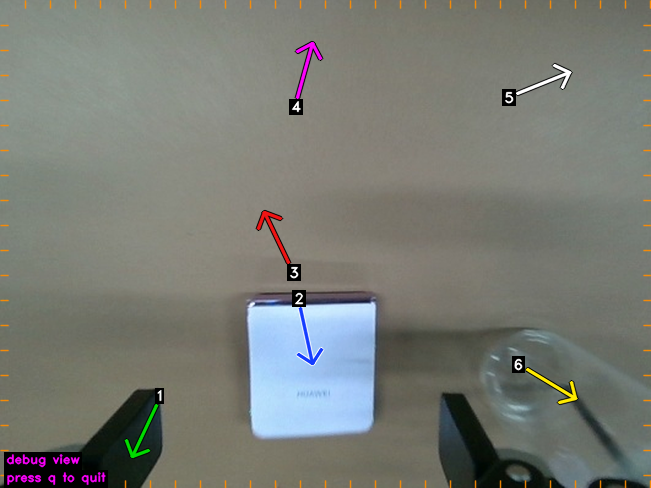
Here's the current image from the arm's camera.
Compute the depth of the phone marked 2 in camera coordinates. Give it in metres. In camera coordinates, the phone marked 2 has a depth of 0.284 m.
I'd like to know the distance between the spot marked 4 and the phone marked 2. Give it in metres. The distance from the spot marked 4 to the phone marked 2 is 0.183 m.
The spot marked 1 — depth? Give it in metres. The z-distance from the camera to the spot marked 1 is 0.132 m.
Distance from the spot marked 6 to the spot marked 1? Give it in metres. The distance separating the spot marked 1 and the spot marked 6 is roughly 0.281 m.
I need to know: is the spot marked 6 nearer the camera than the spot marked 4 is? No
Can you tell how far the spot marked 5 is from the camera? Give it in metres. From the lens, the spot marked 5 is about 0.262 m away.
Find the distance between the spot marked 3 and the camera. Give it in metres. The spot marked 3 has a depth from the camera of 0.275 m.
